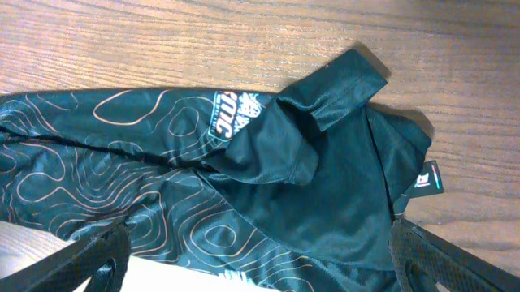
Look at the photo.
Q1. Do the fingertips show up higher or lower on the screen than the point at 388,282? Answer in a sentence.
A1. The fingertips are higher in the picture.

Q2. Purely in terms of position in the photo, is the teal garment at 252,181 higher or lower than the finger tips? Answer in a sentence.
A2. In the photo, the teal garment at 252,181 appears higher than the finger tips.

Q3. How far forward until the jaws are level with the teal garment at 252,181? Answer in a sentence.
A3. Projected onto the approach axis, the distance from the fingertips to the teal garment at 252,181 comes to 13.7 cm.

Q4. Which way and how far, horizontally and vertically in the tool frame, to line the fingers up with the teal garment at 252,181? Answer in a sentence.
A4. To line the gripper up with the teal garment at 252,181 in its own frame, it should move 0.6 cm left and 6.1 cm down.

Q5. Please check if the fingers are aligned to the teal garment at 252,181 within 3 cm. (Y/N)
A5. N

